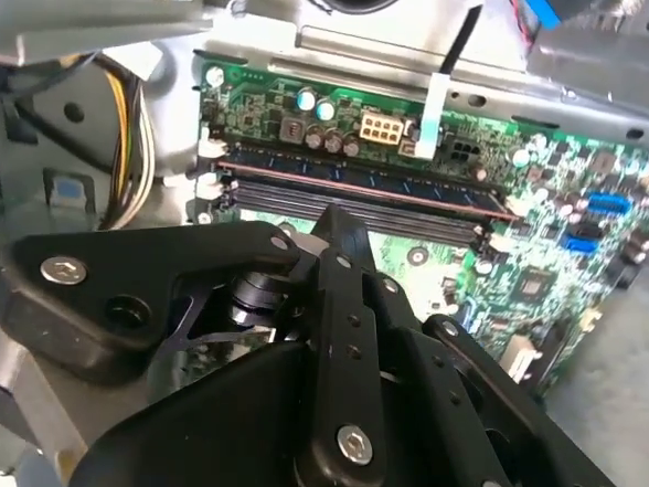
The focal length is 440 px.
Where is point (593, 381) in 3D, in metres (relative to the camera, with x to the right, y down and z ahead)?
(0.163, 0.084, 0.262)

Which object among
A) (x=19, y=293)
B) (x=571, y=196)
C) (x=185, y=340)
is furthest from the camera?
(x=571, y=196)

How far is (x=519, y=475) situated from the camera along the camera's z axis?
8.6 centimetres

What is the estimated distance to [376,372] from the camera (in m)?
0.079

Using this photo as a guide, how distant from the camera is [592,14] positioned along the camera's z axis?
0.159 m

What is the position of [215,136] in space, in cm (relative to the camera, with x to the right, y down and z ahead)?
(-5.2, -5.1, 20.7)

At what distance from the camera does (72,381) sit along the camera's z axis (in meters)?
0.064

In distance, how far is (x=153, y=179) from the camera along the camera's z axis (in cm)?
22.8

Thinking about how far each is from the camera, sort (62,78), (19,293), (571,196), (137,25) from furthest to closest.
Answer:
(571,196), (62,78), (137,25), (19,293)

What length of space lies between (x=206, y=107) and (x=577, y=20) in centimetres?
16.0

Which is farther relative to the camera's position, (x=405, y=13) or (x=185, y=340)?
(x=405, y=13)

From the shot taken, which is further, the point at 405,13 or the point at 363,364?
the point at 405,13

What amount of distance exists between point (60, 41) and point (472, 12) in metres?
0.164

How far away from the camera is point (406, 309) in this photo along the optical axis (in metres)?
0.115

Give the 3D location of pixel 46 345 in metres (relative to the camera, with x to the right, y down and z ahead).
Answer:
(-0.041, 0.015, 0.064)

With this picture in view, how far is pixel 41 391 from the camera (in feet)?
0.208

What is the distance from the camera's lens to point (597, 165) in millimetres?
216

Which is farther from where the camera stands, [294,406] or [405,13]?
[405,13]

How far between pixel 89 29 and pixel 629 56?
156mm

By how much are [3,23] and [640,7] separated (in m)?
0.166

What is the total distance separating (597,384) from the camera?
10.18 inches

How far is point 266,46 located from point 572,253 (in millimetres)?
197

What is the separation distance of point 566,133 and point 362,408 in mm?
201
